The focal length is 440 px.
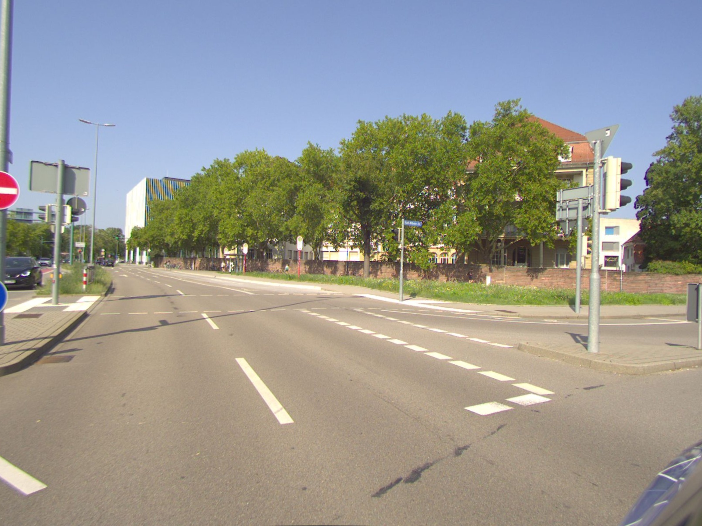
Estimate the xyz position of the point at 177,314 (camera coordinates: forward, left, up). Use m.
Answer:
(11.70, 4.77, -1.36)

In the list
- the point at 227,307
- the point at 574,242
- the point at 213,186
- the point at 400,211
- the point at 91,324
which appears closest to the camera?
the point at 91,324

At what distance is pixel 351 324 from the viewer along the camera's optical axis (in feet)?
34.7

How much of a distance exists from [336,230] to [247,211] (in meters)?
14.5

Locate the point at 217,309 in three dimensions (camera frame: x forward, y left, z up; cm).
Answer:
(1294, 403, -136)

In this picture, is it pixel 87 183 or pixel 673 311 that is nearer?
pixel 87 183

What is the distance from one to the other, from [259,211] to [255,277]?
16.1 m

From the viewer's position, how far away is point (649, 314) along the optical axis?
65.3 ft

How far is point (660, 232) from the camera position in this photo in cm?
7239

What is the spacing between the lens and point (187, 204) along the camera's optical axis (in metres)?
67.6

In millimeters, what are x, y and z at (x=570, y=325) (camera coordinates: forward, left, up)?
(13414, -6478, -1768)

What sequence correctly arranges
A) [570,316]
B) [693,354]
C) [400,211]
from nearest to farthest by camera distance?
[693,354]
[570,316]
[400,211]

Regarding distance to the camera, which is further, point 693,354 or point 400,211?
point 400,211

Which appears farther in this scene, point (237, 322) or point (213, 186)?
point (213, 186)

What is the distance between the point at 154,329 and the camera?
9.02 meters

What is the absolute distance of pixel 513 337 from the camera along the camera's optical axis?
970 centimetres

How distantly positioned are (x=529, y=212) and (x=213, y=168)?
49740mm

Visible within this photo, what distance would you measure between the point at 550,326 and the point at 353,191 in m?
20.7

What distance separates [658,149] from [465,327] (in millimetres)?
59238

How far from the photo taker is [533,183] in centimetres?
4230

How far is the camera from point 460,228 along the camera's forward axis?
4443 centimetres

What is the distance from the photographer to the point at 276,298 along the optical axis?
671 inches

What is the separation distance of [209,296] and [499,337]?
38.4 ft
